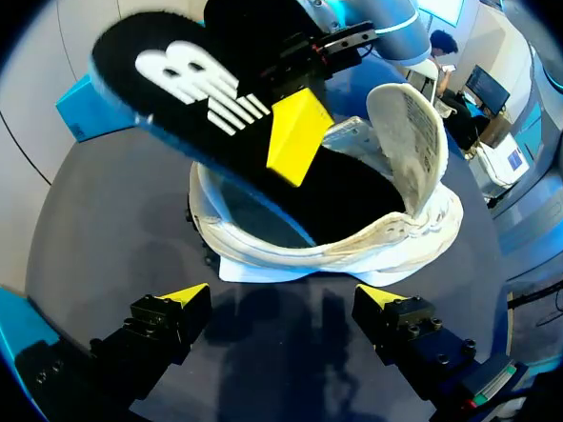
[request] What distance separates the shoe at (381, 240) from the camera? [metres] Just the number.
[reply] 0.112
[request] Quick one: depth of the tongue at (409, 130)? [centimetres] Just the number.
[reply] 9.4
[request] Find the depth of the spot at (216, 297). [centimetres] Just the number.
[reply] 17.4
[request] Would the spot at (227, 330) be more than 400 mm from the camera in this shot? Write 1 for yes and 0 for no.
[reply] 0
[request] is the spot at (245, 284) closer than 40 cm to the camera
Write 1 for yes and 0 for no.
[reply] 1
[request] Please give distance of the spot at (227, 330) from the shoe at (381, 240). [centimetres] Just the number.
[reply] 15.3
